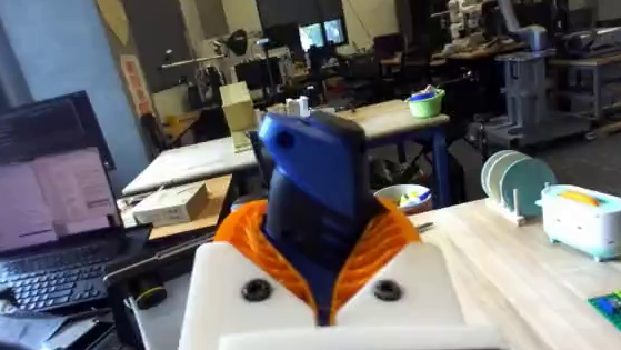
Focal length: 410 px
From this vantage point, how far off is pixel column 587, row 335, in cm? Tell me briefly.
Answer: Somewhere near 53 cm.
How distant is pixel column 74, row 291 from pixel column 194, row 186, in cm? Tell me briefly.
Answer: 61 cm
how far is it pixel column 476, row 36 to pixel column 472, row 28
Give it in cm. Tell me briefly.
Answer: About 21 cm, straight-line.
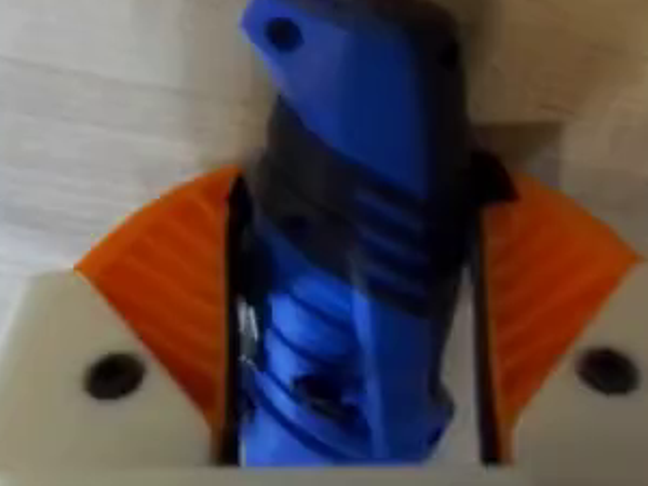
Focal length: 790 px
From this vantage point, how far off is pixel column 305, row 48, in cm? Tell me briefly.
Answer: Somewhere near 19 cm.
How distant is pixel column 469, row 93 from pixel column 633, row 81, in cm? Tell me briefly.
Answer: 4 cm
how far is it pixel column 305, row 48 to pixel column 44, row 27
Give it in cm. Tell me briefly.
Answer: About 6 cm, straight-line.
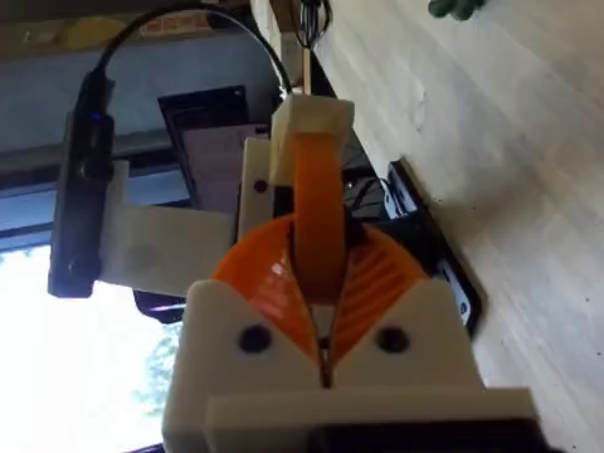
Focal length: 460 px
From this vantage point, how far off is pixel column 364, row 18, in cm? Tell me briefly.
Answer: Somewhere near 57 cm.
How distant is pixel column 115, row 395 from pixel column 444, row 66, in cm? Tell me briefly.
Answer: 297 cm
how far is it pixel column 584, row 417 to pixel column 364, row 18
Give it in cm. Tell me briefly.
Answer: About 49 cm, straight-line.
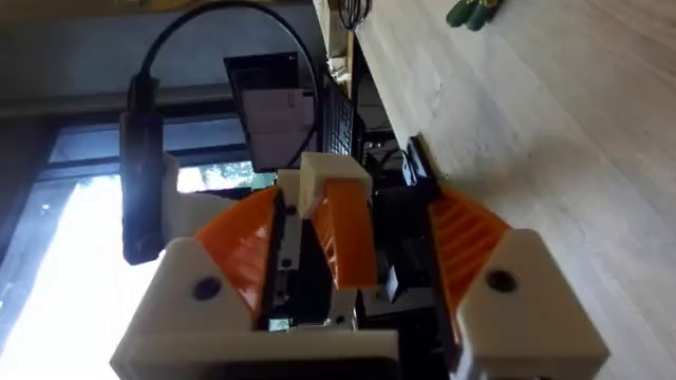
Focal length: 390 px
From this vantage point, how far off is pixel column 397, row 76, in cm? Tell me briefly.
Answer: Somewhere near 59 cm.
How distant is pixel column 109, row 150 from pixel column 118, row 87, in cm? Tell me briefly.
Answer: 58 cm
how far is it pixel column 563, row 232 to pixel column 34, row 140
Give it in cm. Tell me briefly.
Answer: About 423 cm, straight-line.
